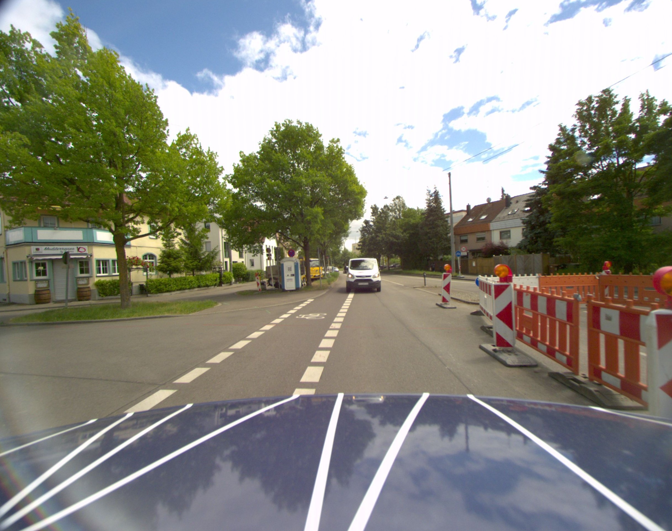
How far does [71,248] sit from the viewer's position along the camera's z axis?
688 inches

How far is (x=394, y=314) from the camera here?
8534 millimetres

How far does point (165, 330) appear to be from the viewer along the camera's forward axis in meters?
7.61

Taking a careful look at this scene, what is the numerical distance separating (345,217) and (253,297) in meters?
7.85

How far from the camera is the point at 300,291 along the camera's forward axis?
16.9 meters

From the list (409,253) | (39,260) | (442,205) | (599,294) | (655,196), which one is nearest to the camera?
(599,294)

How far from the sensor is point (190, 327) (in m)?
7.72

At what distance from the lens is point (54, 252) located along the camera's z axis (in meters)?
17.0

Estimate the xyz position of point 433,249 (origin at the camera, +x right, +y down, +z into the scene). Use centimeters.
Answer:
(1496, -248, 3825)

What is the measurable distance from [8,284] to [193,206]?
1836 cm

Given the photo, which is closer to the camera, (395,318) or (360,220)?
(395,318)

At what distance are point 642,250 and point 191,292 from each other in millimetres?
32132

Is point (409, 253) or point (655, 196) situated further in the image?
point (409, 253)

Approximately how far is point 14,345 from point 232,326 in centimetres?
554

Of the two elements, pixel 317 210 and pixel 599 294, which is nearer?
pixel 599 294

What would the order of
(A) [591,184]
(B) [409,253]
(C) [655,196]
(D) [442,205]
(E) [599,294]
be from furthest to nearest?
(B) [409,253]
(D) [442,205]
(A) [591,184]
(C) [655,196]
(E) [599,294]

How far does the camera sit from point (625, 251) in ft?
44.8

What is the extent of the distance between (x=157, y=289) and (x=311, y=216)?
48.2ft

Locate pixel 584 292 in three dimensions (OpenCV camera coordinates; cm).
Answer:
(787, 85, 777)

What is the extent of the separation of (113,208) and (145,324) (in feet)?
20.6

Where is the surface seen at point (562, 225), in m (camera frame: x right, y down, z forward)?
(14.59, -2.58, 15.86)

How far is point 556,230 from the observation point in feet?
58.0

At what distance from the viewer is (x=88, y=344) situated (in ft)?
21.2
